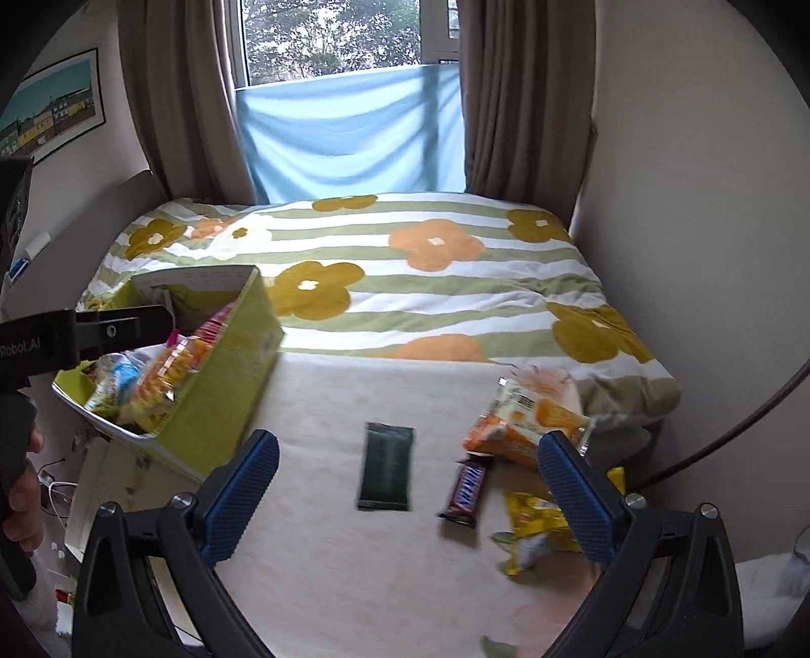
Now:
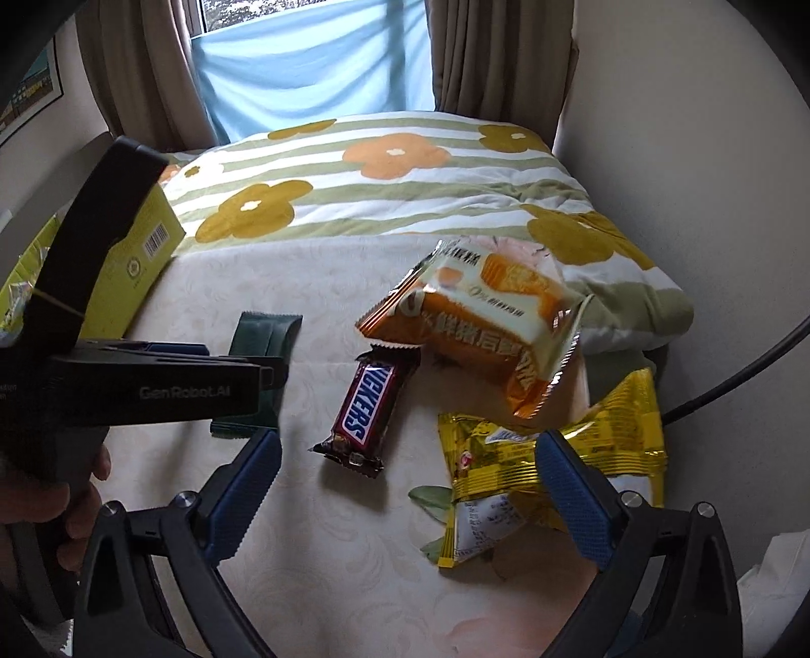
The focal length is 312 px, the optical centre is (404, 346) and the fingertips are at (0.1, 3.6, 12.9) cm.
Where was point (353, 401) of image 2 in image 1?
[460, 488]
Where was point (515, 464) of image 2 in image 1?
[552, 518]
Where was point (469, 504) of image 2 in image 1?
[526, 540]
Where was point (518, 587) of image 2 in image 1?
[550, 585]
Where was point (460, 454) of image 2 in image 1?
[520, 514]
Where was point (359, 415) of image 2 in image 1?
[465, 496]
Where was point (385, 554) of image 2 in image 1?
[478, 571]
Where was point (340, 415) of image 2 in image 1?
[453, 496]
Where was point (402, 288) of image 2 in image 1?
[487, 420]
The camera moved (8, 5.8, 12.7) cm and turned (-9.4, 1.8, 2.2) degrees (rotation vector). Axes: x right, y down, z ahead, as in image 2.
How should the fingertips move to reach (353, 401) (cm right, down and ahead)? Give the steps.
Same point in image 1: (460, 488)
Lens distortion: too large to triangulate
Estimated depth ~ 17.3 cm
Right of the camera = (x - centre x) * depth / focal length = (353 - 404) * 17.3 / 312 = -2.8 cm
Down from the camera = (y - centre y) * depth / focal length = (401 - 346) * 17.3 / 312 = 3.0 cm
Offset = (right, down, depth) - fingertips = (-2.8, 3.0, 17.3) - (0.1, 3.6, 12.9) = (-2.9, -0.6, 4.4) cm
Between the fingers? no
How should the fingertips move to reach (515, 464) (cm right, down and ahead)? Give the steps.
Same point in image 1: (552, 518)
Lens distortion: too large to triangulate
Estimated depth ~ 12.0 cm
Right of the camera ~ 4.7 cm
Down from the camera ~ 5.0 cm
Offset = (right, down, depth) - fingertips = (4.7, 5.0, 12.0) - (0.1, 3.6, 12.9) = (4.6, 1.4, -0.9) cm
Between the fingers? maybe
